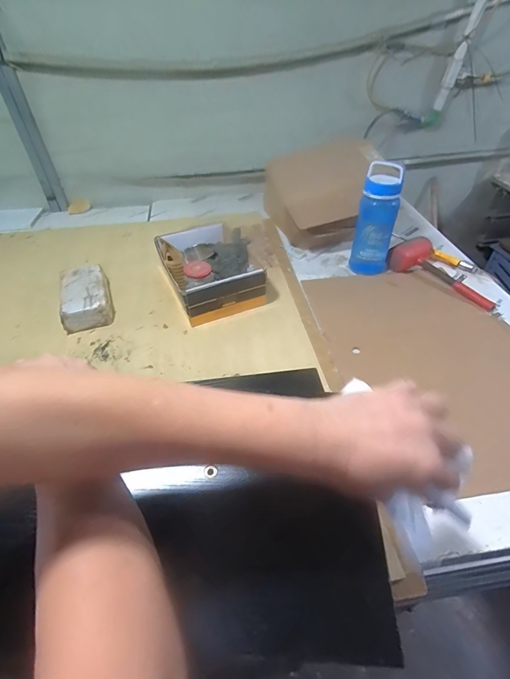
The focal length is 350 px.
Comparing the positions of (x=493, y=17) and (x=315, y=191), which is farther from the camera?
(x=493, y=17)

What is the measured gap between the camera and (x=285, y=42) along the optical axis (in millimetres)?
1376

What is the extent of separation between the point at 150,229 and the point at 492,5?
4.429 feet

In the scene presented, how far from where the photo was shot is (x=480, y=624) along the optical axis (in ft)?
3.61

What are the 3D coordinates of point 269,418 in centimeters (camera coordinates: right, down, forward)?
(1.0, 5.3, 23.5)

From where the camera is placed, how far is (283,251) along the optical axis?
1140mm

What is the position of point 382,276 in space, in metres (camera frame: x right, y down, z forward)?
(0.373, -0.185, 1.026)

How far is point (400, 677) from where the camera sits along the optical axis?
1.02m

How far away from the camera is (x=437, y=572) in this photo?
1.701 ft

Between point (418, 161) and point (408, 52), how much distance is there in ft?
1.38

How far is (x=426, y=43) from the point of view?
1220mm

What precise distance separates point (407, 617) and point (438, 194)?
169.9 cm

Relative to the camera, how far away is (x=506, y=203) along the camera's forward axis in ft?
5.47

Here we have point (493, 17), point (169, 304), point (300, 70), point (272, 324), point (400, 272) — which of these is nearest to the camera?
point (272, 324)

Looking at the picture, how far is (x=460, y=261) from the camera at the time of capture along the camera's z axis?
3.560 ft

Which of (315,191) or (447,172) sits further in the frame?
(447,172)

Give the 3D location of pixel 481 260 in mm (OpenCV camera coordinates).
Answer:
(1212, -423, 1867)

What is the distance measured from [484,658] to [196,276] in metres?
1.41

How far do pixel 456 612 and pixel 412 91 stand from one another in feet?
6.05

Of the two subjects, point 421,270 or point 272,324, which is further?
point 421,270

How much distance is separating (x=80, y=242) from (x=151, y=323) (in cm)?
64.2

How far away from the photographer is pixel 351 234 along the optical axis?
3.632 feet

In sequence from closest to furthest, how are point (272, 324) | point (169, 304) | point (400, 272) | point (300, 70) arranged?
1. point (272, 324)
2. point (169, 304)
3. point (400, 272)
4. point (300, 70)
